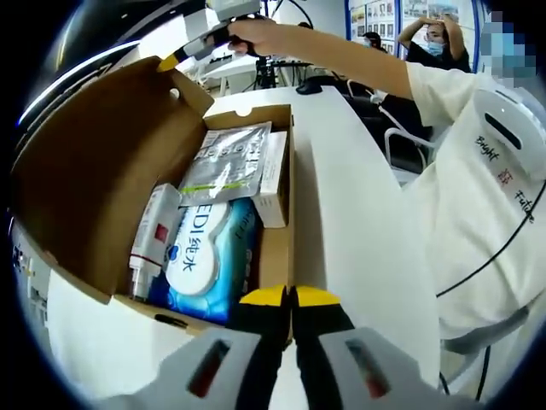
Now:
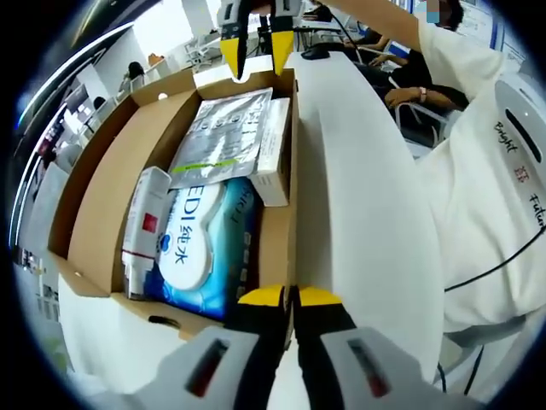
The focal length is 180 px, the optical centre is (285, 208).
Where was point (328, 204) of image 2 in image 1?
[321, 225]
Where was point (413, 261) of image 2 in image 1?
[402, 272]
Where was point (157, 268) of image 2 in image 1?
[163, 275]
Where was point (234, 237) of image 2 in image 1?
[238, 250]
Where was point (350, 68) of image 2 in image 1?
[341, 102]
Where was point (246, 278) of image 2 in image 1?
[247, 289]
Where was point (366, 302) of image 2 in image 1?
[360, 311]
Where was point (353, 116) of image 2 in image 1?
[343, 147]
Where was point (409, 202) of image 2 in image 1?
[396, 220]
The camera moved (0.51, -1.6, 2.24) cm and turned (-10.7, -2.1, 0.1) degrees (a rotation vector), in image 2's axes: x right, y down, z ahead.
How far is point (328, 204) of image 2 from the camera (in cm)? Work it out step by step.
Same point in image 1: (321, 225)
Lens distortion: small
Corrected for the turn = (321, 225) rotated by (10.7, 2.1, -0.1) degrees = (328, 191)
Parallax in y = 191 - 204 = -13 px
Pixels from centre = 191 - 208 = -17 px
Depth = (focal length · move down - pixels from centre · move ahead) / parallax = (180 · (-1.6) - (-17) · 2.24) / (-13) = (-288 - (-38.08)) / (-13) = -249.92 / (-13) = 19.2 cm
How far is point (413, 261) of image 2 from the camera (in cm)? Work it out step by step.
Same point in image 1: (402, 272)
Lens distortion: too large to triangulate
Depth ≈ 15.8 cm
